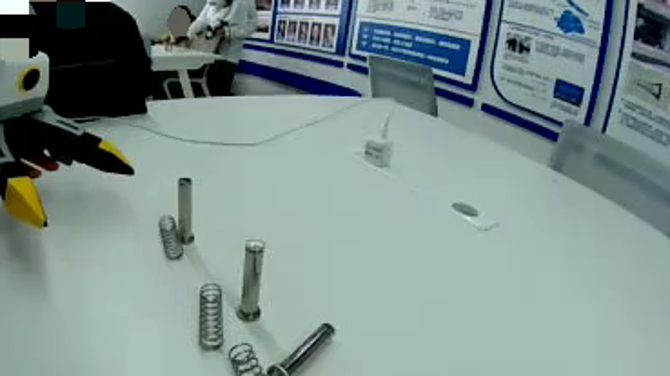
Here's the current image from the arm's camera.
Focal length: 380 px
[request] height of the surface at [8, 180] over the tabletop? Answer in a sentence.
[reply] Relative to the tabletop, the height of the surface at [8, 180] is 0.077 meters.
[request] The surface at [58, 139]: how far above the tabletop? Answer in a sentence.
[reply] Measured up from the tabletop, the surface at [58, 139] is at 0.079 meters.
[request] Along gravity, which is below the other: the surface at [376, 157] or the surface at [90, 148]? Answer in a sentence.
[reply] Of the surface at [376, 157] and the surface at [90, 148], the surface at [376, 157] is lower.
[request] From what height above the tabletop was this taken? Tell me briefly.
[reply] The lens's height over the tabletop is 0.182 meters.
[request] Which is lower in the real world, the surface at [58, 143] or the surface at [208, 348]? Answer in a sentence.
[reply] Of the surface at [58, 143] and the surface at [208, 348], the surface at [208, 348] is lower.
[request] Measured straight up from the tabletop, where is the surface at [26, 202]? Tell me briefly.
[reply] The surface at [26, 202] is 0.064 meters above the tabletop.
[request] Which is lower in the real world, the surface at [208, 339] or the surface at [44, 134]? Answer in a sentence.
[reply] Of the surface at [208, 339] and the surface at [44, 134], the surface at [208, 339] is lower.
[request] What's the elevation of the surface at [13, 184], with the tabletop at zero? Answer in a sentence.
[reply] Measured up from the tabletop, the surface at [13, 184] is at 0.075 meters.
